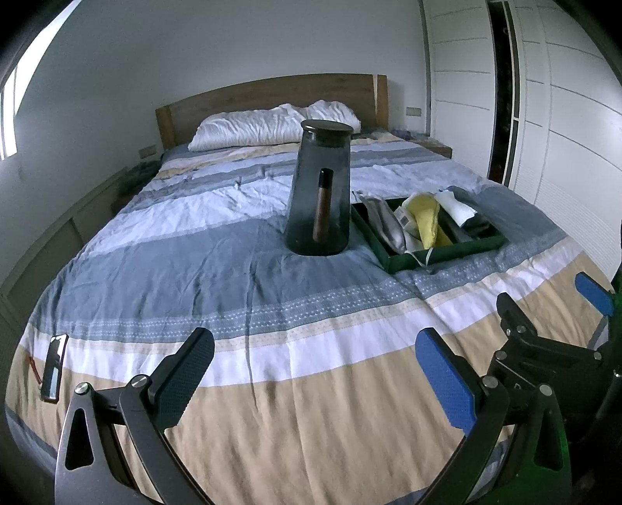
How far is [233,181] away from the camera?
0.88m

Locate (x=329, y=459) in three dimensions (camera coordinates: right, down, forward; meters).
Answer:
(0.019, 0.199, 0.184)

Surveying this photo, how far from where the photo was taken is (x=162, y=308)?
359mm

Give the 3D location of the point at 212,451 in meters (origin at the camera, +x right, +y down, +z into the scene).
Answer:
(-0.109, 0.209, 0.189)

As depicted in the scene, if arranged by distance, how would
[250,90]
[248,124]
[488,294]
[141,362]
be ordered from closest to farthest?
[141,362] < [488,294] < [248,124] < [250,90]

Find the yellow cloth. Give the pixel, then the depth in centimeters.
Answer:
(426,220), 41.0 centimeters

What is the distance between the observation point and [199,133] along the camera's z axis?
1.24m

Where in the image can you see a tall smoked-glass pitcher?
(319, 191)

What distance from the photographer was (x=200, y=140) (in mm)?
1235

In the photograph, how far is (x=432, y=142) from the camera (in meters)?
1.71

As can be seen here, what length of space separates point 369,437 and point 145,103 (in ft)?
7.55

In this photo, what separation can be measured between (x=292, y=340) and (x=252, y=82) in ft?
6.04

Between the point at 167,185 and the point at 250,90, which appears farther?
the point at 250,90

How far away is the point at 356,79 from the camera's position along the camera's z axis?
146.4 cm

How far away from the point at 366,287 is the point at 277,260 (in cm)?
17.2

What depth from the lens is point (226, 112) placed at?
4.463 feet

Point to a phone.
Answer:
(55, 367)

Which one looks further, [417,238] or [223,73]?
[223,73]

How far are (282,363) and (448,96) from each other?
2.28 metres

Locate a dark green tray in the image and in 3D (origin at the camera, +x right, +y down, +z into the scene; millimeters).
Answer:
[446,258], at (256, -10, 402)

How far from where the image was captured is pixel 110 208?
54.05 inches
